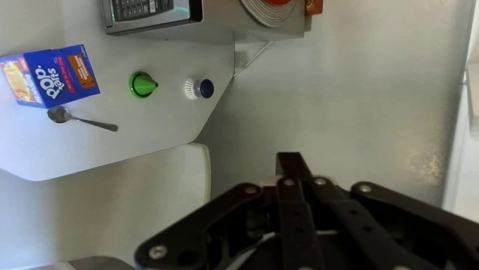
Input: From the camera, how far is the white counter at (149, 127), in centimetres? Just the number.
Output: 78.4
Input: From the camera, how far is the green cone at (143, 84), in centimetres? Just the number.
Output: 71.0
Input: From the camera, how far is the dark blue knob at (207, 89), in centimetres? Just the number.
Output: 85.2
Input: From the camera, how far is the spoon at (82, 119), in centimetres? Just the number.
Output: 63.3
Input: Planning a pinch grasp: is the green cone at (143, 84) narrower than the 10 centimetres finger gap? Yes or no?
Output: Yes.
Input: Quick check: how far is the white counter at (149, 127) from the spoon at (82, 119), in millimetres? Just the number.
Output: 184
